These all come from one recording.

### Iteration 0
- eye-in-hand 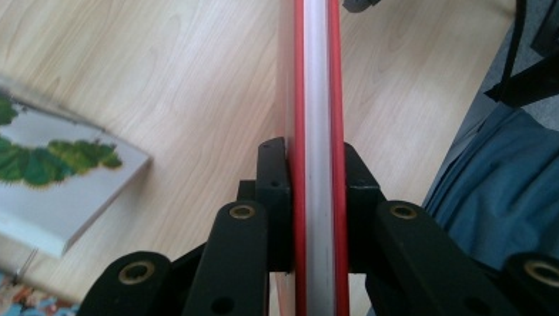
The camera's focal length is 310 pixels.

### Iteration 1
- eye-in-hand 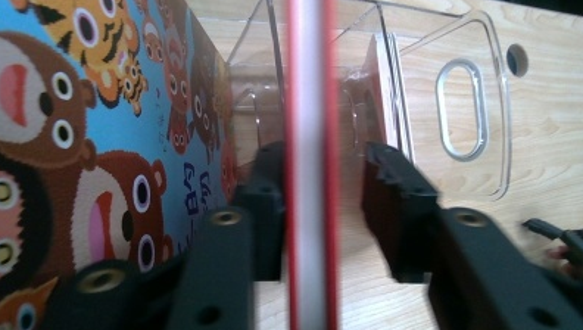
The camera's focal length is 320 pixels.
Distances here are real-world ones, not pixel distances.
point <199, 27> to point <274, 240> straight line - 16.2 cm
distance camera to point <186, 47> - 16.4 cm
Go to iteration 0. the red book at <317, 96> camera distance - 8.2 cm
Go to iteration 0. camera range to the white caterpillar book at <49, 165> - 22.2 cm
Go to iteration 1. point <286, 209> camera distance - 8.4 cm
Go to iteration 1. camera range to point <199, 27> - 19.5 cm
